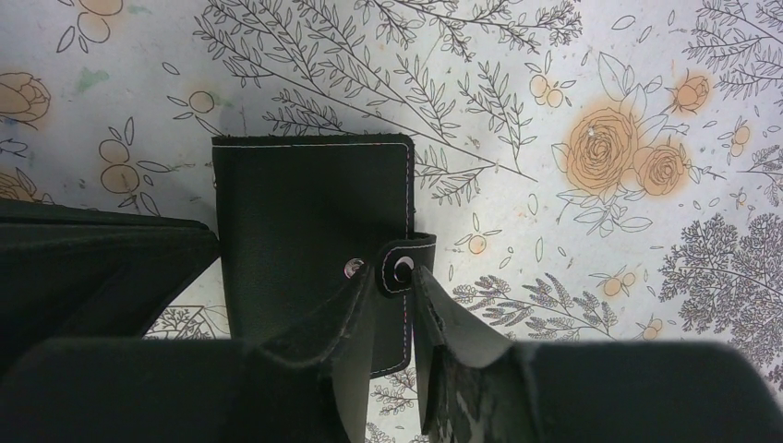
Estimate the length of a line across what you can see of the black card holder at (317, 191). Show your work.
Real size ≈ 7.3 cm
Edges: (221, 240), (408, 237)
Apparent size = √((408 − 221)² + (240 − 237)²) = 187 px
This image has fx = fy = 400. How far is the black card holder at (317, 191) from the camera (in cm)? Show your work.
Depth = focal length × real size / apparent size = 400 × 7.3 / 187 = 15.6 cm
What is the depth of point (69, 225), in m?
0.113
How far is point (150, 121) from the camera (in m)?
0.145
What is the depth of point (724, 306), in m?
0.247
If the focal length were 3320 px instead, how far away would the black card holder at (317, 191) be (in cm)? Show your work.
Depth = focal length × real size / apparent size = 3320 × 7.3 / 187 = 129.6 cm
